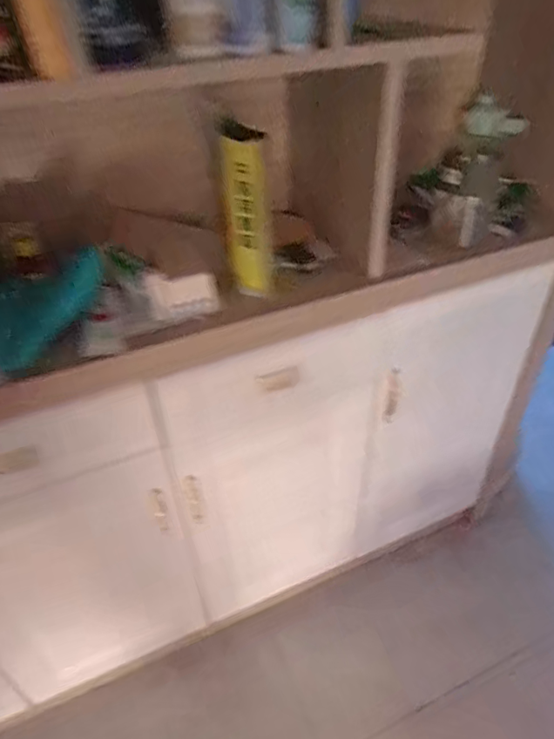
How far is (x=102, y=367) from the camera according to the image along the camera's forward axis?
2.218ft

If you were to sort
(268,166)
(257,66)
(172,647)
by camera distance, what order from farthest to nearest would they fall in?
(172,647)
(268,166)
(257,66)

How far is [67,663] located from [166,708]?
0.878 ft

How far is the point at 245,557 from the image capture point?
1085 millimetres

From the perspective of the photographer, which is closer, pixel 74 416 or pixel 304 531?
pixel 74 416

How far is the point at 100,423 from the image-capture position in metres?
0.72

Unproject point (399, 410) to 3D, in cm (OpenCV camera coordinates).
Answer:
(24.2, 8.0, 101.6)

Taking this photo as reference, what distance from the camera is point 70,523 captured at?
2.669 ft

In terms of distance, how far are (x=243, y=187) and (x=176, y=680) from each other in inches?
43.45

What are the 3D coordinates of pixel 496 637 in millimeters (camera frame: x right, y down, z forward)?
(544, 666, 1277)

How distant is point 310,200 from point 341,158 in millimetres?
114

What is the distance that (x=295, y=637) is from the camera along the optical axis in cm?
128.3

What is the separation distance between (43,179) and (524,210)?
0.88 m

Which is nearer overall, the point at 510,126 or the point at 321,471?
the point at 510,126

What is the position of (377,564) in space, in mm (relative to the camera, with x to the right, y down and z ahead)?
(285, 551, 1455)

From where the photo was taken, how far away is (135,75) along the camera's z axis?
0.54 metres

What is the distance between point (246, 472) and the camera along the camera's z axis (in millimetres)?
918

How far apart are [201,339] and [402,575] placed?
3.445 feet

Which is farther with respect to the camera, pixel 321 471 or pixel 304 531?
pixel 304 531

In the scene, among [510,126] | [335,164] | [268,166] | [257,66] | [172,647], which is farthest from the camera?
[172,647]

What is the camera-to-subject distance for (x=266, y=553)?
3.650ft

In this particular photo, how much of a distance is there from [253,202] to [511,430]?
3.040 ft

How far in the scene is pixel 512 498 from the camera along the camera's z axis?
1619 millimetres
